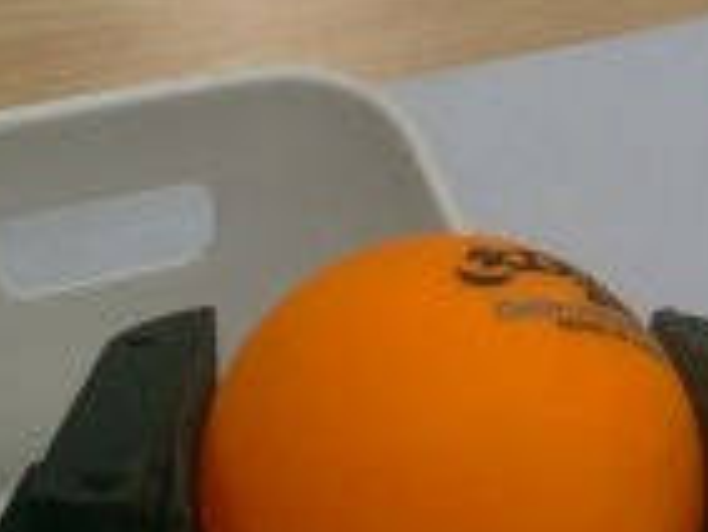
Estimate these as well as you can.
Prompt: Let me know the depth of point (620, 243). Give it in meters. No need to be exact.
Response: 0.30 m

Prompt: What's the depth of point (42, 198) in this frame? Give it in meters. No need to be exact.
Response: 0.19 m

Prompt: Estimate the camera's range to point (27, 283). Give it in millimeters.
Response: 278 mm

